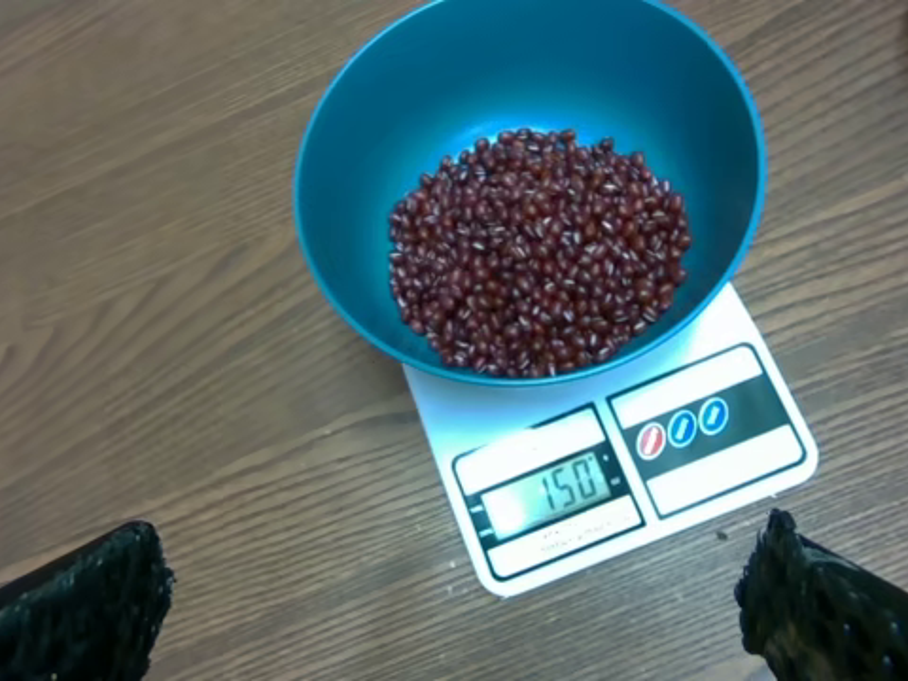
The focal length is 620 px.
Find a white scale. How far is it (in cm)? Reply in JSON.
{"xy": [589, 464], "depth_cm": 26.4}
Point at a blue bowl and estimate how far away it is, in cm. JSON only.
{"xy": [485, 67], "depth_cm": 27.5}
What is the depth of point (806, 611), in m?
0.083
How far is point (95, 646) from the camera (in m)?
0.081
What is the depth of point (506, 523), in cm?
26.3
